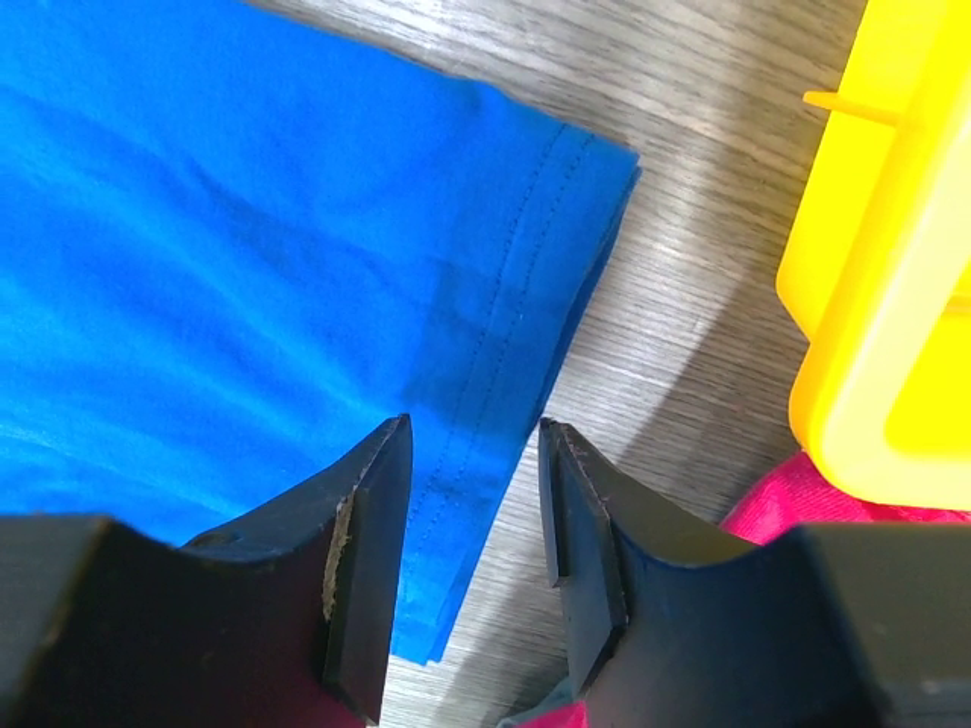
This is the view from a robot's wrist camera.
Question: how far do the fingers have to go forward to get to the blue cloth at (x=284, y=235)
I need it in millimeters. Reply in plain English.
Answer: Along where the gripper points, the separation between its tips and the blue cloth at (x=284, y=235) is 33 mm.

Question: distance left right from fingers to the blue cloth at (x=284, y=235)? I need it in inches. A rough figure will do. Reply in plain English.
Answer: The lateral shift required before the jaws line up with the blue cloth at (x=284, y=235) is 2 in to the left.

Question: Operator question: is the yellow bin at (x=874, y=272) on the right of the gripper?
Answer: yep

